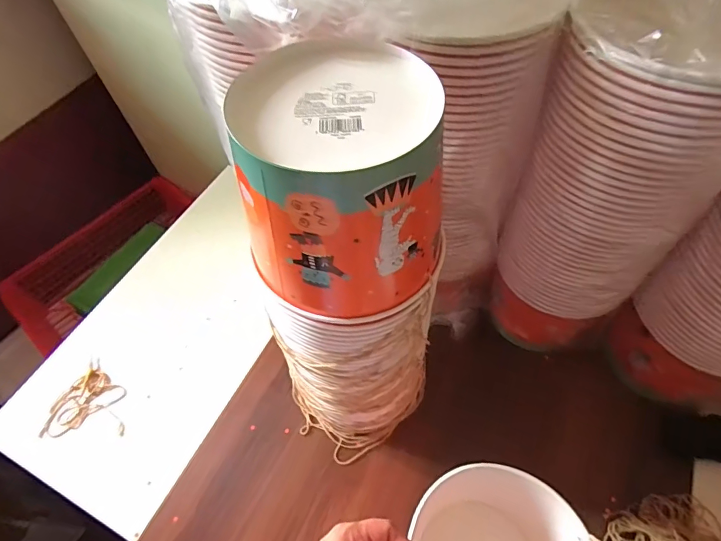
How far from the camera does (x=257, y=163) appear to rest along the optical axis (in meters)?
0.239

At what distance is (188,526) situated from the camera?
511 millimetres

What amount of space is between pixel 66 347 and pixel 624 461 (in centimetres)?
77.5

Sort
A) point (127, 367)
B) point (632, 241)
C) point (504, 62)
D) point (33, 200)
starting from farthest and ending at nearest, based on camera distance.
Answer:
point (33, 200), point (127, 367), point (632, 241), point (504, 62)

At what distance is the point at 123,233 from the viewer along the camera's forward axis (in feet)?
3.733

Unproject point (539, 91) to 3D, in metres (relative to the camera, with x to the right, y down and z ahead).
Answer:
(0.140, -0.140, 0.341)

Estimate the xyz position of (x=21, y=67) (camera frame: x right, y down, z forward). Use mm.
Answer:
(-789, -471, 1014)

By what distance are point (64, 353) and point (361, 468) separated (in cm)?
45.8

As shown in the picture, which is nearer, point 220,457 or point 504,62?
point 504,62

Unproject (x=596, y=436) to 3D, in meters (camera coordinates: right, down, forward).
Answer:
(0.304, 0.214, 0.560)

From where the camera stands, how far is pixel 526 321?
0.582 meters

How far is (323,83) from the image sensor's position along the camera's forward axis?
0.290 m

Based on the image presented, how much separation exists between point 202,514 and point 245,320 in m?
0.266

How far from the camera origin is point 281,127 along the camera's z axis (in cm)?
26.2

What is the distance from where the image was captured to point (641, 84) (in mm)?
278

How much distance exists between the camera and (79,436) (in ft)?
1.877

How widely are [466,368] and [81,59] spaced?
1.265 metres

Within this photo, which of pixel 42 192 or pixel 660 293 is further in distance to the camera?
pixel 42 192

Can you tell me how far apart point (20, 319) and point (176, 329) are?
2.069 ft

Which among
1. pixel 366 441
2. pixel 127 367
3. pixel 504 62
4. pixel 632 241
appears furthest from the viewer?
pixel 127 367

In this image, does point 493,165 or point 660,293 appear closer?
point 493,165

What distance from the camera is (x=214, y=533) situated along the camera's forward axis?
508mm

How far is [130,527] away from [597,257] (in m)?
0.587
